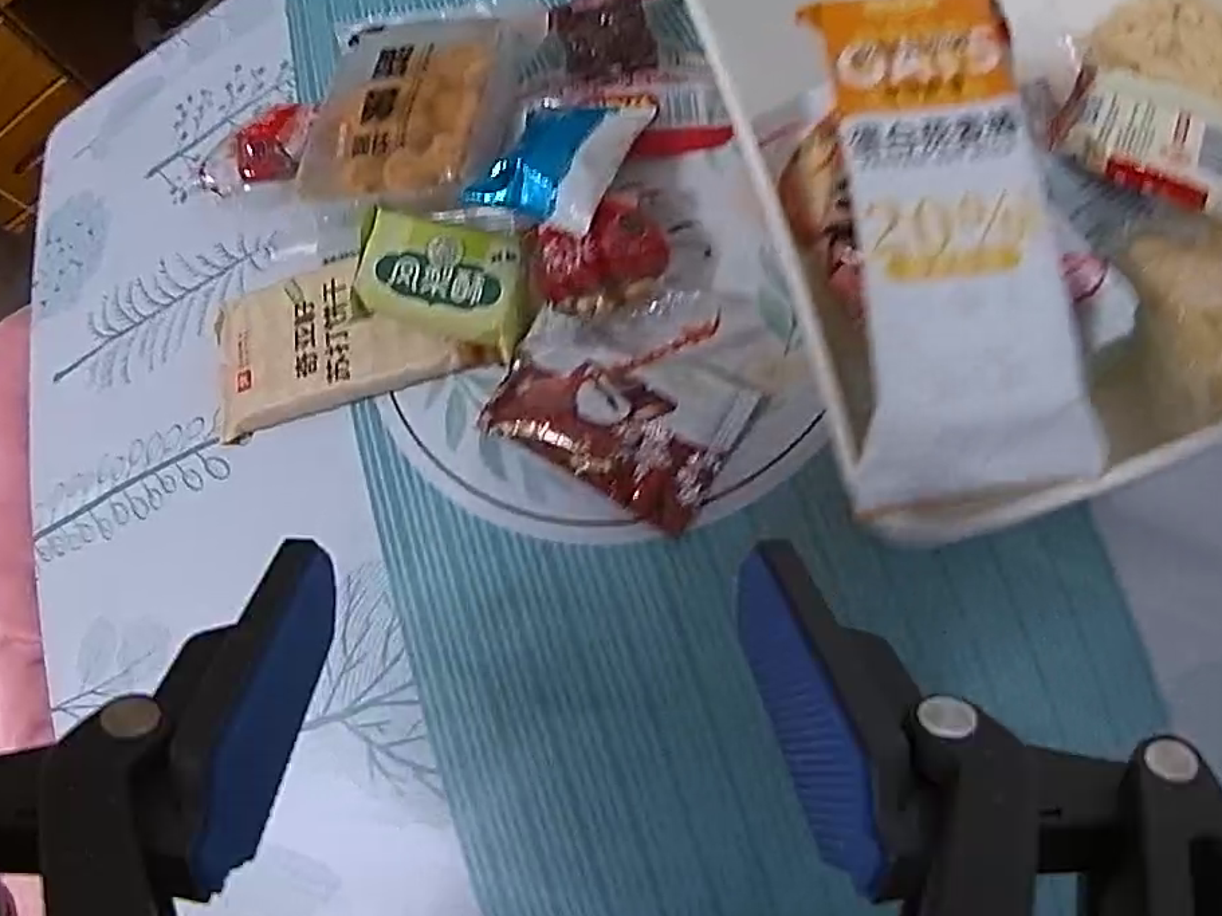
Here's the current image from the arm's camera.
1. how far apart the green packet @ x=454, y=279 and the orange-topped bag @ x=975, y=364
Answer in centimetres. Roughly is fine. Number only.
19
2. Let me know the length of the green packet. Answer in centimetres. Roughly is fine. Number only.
6
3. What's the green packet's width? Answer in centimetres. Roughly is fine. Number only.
4
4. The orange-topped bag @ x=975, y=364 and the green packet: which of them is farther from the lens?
green packet
